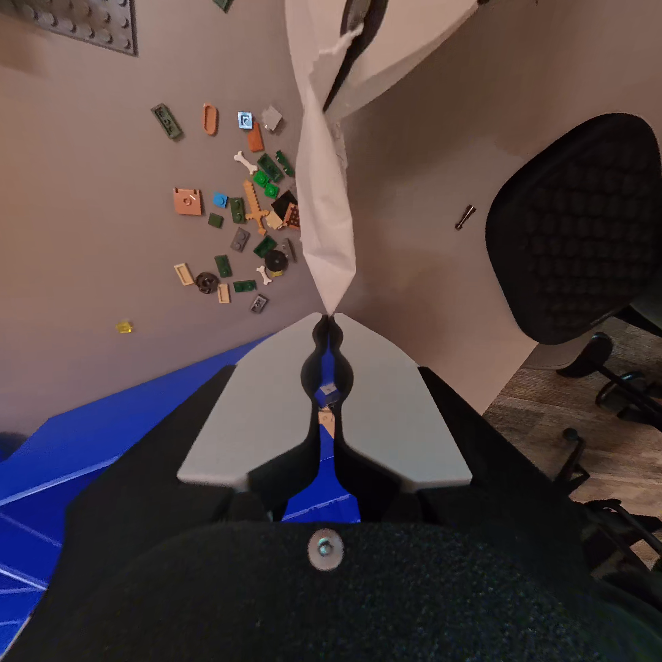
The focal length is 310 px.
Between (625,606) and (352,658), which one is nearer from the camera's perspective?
(352,658)

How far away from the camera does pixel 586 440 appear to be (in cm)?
175.1

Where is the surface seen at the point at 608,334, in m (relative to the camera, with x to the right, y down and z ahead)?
(1.218, 0.016, 1.345)

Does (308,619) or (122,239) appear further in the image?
(122,239)

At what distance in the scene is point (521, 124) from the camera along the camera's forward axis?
21.5 cm

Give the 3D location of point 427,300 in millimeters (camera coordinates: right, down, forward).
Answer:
(86, -27, 275)

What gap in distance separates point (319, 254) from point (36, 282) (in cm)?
22.9

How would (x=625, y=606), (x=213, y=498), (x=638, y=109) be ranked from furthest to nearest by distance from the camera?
(x=638, y=109) > (x=625, y=606) > (x=213, y=498)

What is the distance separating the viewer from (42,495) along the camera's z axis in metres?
0.252

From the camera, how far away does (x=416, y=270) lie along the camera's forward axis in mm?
259

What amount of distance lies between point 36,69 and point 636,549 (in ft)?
8.813

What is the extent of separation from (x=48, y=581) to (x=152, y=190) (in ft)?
1.009

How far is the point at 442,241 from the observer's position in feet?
0.818

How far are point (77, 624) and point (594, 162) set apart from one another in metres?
0.321

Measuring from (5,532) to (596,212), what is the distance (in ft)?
1.647

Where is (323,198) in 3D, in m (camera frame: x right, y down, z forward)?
(-0.002, -0.045, 0.104)

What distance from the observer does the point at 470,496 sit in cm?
6.1

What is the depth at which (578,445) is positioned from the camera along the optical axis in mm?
1643

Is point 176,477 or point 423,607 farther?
point 176,477

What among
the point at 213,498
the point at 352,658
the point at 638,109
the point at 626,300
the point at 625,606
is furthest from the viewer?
the point at 626,300

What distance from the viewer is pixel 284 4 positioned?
16.8 cm

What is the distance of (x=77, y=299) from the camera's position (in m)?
0.229

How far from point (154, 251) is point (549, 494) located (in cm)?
25.0
